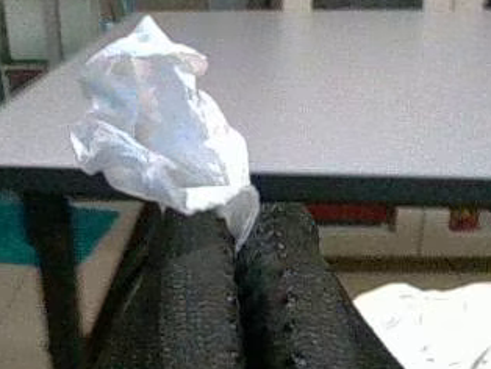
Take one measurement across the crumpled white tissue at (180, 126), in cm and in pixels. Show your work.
True size: about 2.7 cm
Endpoints: (81, 76), (247, 160)
Size in the image = sqrt((247 - 81)^2 + (160 - 76)^2) = 186 px
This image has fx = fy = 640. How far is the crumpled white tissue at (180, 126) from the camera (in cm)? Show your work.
Distance from the camera = focal length * true size / size in the image = 640 * 2.7 / 186 = 9.3 cm
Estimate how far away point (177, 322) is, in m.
0.06
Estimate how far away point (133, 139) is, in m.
0.09
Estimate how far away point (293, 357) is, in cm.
6.3
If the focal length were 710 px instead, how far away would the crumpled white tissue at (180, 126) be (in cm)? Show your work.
Distance from the camera = focal length * true size / size in the image = 710 * 2.7 / 186 = 10.3 cm
